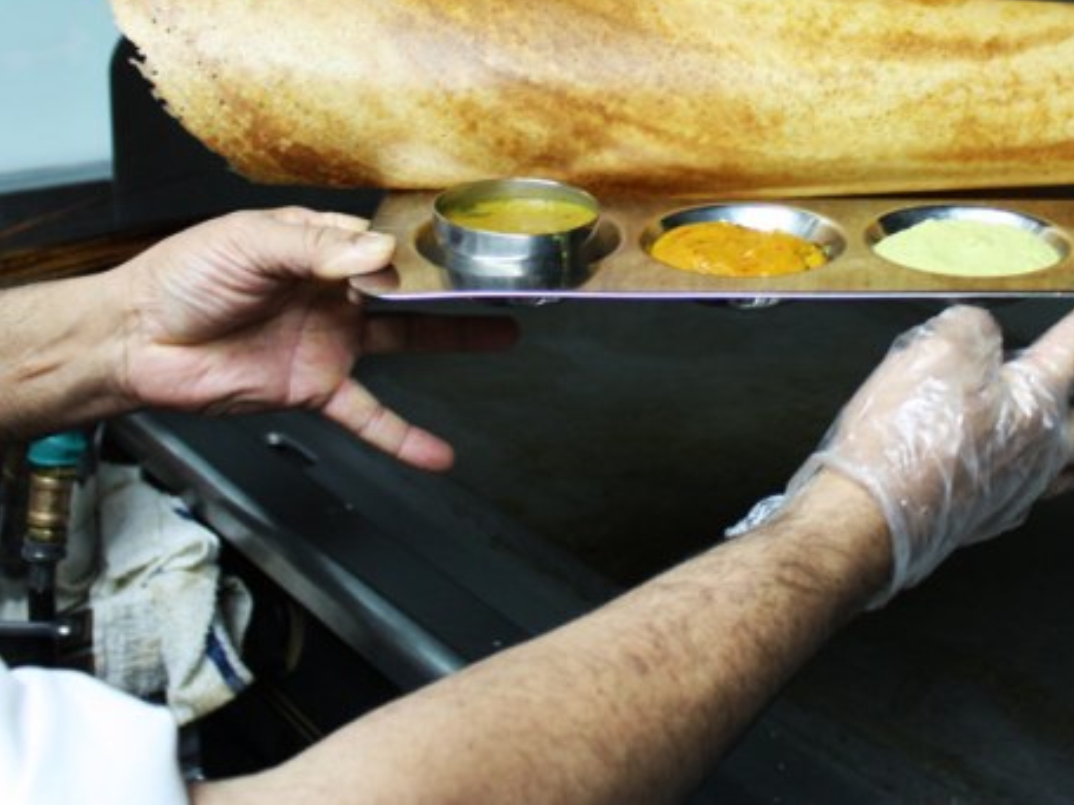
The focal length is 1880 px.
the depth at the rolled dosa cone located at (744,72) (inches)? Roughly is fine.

Looks like 28 in.

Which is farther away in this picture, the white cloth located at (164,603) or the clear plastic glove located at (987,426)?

The white cloth, it's more distant.

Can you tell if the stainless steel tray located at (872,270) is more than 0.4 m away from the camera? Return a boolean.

True

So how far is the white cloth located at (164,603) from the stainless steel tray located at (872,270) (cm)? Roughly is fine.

Around 38 cm.

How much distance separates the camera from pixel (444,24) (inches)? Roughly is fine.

Looks like 28 in.

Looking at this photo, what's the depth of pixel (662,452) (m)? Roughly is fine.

Somewhere near 0.91 m.

